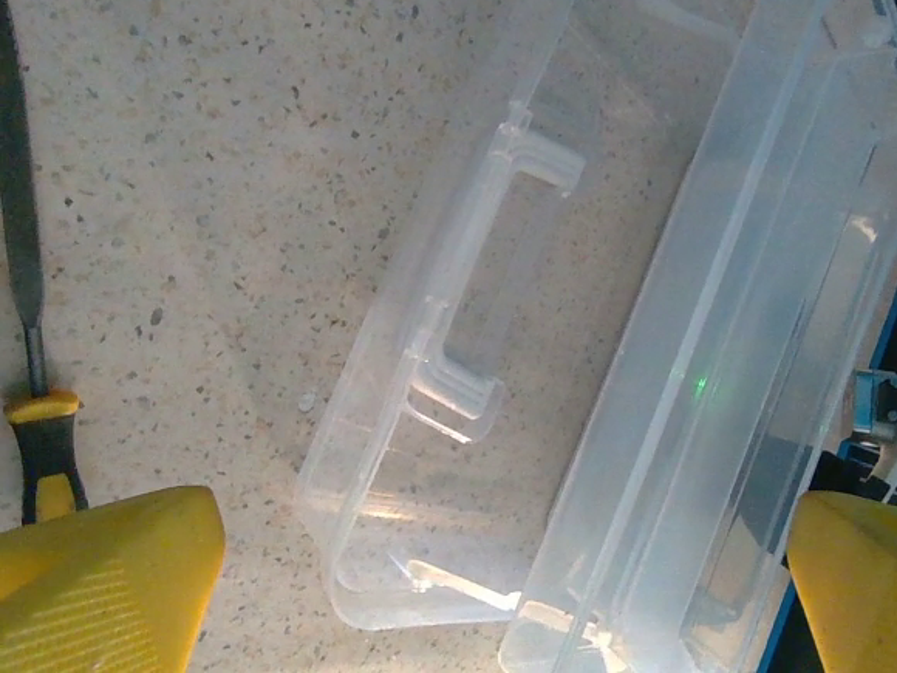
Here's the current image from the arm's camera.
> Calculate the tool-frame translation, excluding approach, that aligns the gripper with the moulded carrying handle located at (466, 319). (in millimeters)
The alignment correction needed for the moulded carrying handle located at (466, 319) in the gripper's frame is 17 mm left and 59 mm down.
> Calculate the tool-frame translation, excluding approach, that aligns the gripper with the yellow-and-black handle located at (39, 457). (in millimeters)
To center the yellow-and-black handle located at (39, 457) on the tool axis, the gripper moves 131 mm left and 42 mm down.
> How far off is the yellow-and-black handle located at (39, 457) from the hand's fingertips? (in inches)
Distance from the claw tips to the yellow-and-black handle located at (39, 457) is estimated at 5.9 in.
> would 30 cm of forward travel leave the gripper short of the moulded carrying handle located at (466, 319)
No.
